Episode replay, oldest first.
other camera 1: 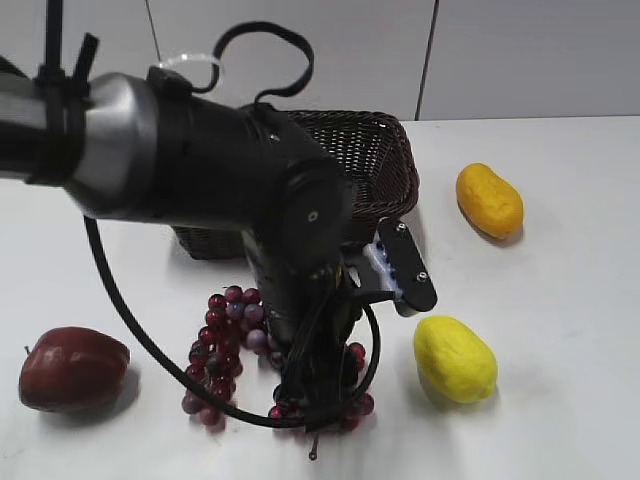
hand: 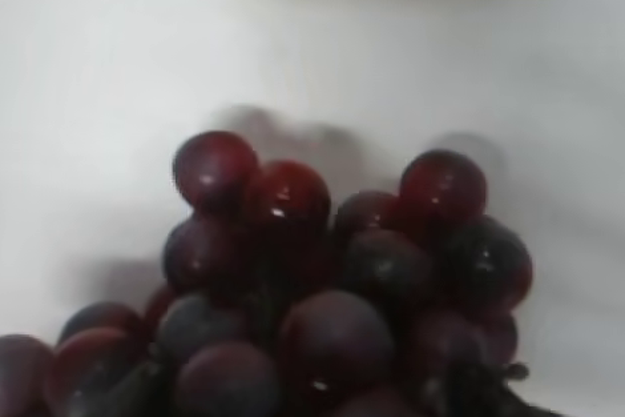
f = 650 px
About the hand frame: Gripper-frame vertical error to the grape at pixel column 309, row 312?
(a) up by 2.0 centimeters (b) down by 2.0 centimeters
a
